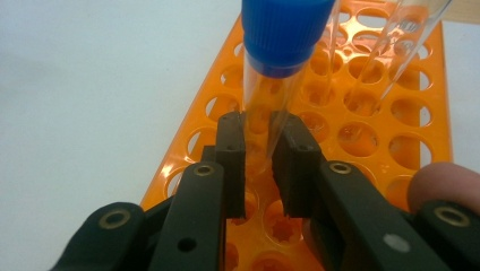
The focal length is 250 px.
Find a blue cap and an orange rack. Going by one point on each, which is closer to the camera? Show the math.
Blue cap: at (283, 43), depth ≈ 5.1 cm
Orange rack: at (361, 130), depth ≈ 11.7 cm
Compare the depths: 5.1 < 11.7
Answer: blue cap
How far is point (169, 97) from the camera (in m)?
0.20
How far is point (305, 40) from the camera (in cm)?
5.1
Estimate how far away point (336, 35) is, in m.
0.15
